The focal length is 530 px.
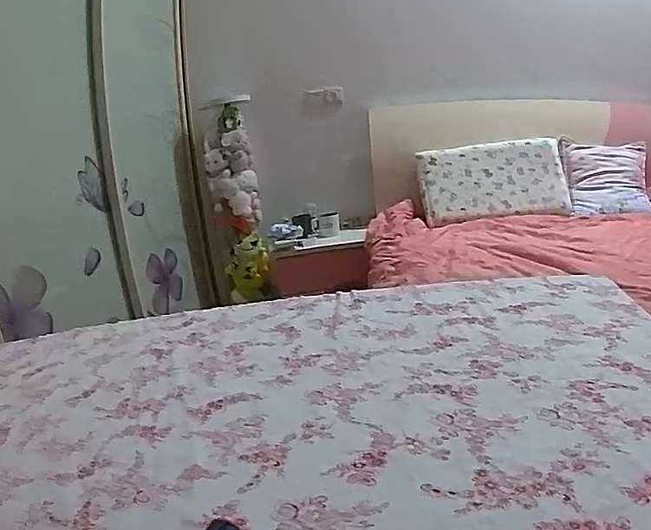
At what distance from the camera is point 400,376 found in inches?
17.82

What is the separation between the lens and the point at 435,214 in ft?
7.364

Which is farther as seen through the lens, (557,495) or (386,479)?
(386,479)

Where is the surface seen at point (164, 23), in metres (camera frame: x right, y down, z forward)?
(-0.820, -1.156, 2.285)

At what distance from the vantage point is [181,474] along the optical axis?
360 millimetres

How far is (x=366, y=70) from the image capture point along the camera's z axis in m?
2.464

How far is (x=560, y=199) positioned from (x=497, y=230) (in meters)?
0.435

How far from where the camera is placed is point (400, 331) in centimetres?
55.1

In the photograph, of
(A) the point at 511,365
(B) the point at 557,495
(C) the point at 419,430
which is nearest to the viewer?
(B) the point at 557,495

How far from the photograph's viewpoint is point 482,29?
7.749 ft

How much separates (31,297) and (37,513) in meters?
1.146

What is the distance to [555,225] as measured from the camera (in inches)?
80.64

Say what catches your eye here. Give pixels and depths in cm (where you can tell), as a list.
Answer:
- flowered tablecloth (316, 439): 37.6 cm
- sliding wardrobe (29, 101)

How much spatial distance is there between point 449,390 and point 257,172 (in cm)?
232.1

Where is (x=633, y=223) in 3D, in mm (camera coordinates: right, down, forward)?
(1265, -223, 1977)

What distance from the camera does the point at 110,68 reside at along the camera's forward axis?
1.779m

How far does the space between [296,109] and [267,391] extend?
224.4 cm

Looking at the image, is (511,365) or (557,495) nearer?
(557,495)
